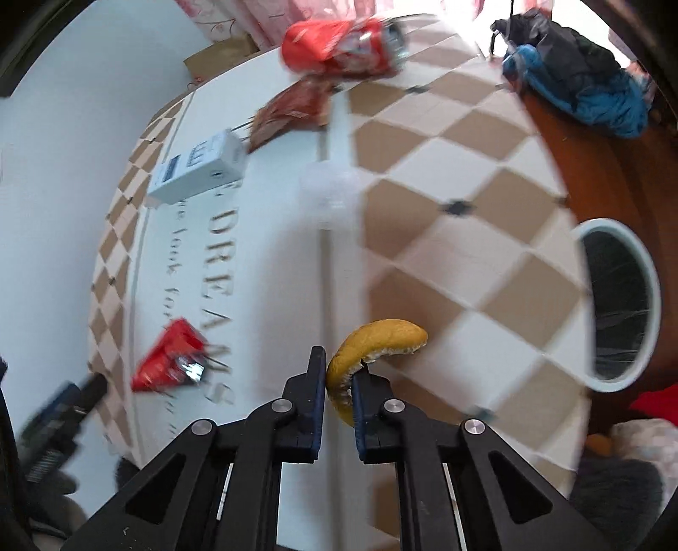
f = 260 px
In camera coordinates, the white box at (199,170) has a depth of 17.3 cm.
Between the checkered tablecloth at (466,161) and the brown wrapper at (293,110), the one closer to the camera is the checkered tablecloth.
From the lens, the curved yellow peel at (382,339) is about 10.1 cm away.
